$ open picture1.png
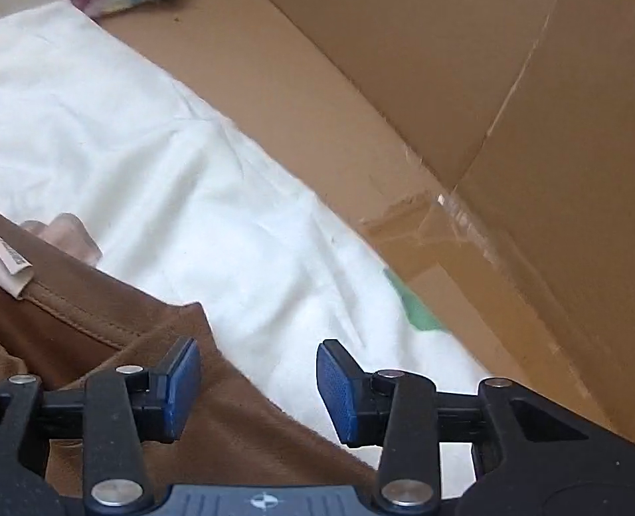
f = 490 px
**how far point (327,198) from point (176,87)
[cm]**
around 11.5 centimeters

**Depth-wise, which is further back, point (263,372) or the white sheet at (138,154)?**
the white sheet at (138,154)

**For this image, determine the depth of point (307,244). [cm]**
around 23.1 centimeters

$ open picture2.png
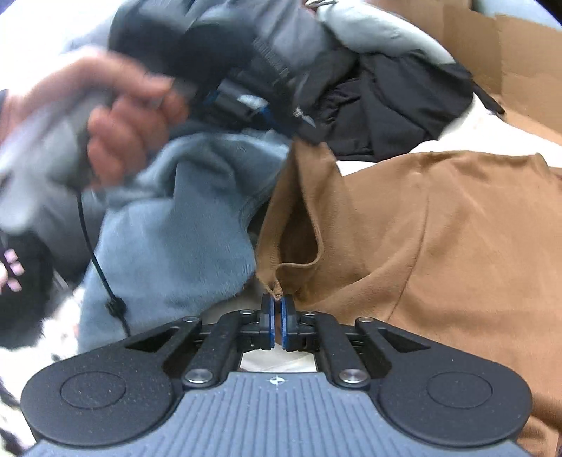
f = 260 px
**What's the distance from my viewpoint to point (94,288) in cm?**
around 19.8 centimeters

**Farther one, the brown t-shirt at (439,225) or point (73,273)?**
point (73,273)

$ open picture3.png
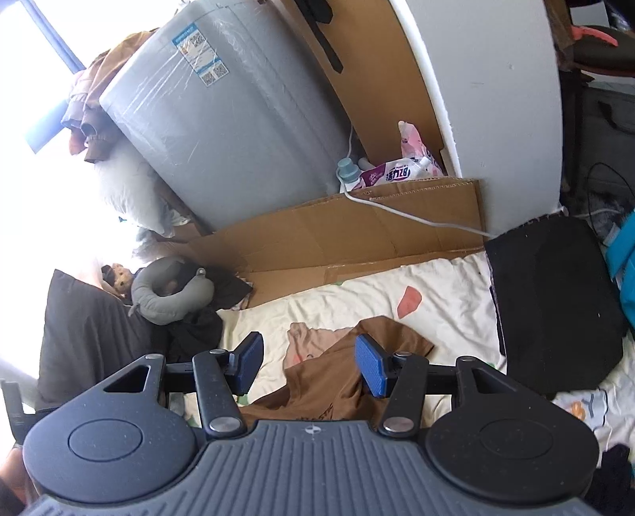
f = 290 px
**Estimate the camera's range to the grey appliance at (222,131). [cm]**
around 61.7 centimeters

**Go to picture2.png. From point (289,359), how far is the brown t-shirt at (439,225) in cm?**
around 17.1 centimeters

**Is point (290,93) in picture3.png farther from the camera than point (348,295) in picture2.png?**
yep

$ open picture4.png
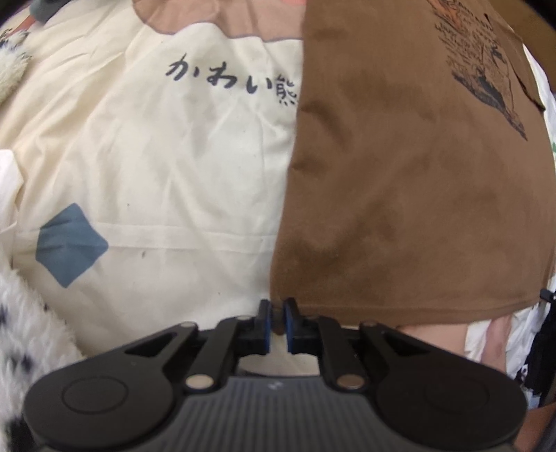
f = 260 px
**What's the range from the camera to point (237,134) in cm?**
around 14.4 centimeters

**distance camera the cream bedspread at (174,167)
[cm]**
around 13.4 centimeters

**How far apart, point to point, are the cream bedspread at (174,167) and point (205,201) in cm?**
around 2.7 centimeters

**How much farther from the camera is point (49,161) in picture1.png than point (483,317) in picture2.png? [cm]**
8.7 centimeters

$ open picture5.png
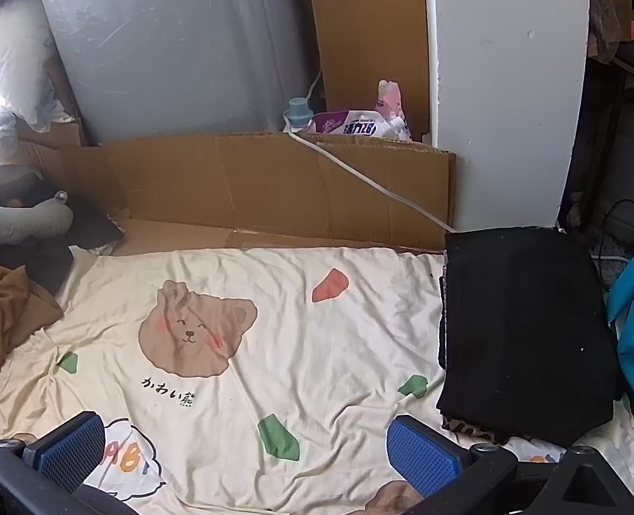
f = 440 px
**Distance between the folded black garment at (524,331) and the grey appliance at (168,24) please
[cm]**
around 78.1 centimeters

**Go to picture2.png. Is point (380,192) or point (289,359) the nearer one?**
point (289,359)

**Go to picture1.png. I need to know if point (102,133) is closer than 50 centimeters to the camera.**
yep

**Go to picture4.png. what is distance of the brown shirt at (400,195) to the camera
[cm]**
around 17.0 centimeters

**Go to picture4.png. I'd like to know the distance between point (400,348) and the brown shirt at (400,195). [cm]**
around 12.5 centimeters

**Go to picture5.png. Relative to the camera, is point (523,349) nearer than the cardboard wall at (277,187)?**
yep

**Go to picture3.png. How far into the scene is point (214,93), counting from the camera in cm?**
around 53.8 centimeters

